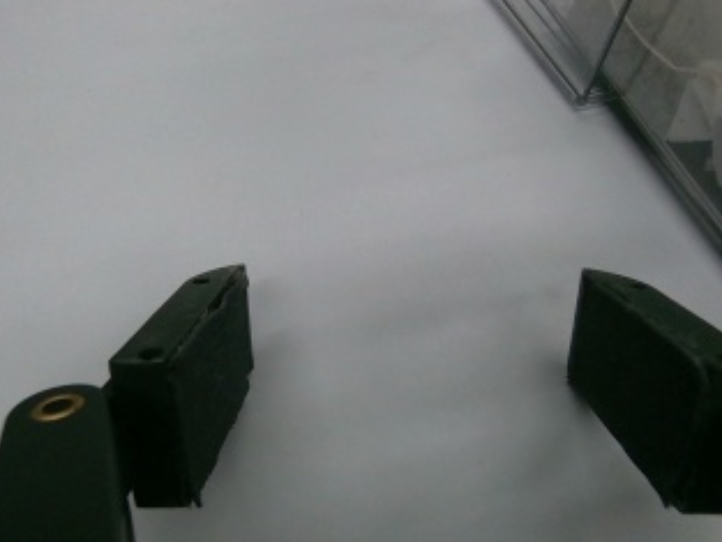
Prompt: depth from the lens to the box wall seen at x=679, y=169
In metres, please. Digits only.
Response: 0.126

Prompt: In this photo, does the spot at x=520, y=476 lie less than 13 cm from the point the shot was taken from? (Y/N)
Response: Y

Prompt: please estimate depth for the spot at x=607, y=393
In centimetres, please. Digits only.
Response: 8.1

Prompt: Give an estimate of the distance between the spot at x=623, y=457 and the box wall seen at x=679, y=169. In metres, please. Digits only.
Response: 0.075

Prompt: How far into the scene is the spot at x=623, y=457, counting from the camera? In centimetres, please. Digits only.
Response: 9.6

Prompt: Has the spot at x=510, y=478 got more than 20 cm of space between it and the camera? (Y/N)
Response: N

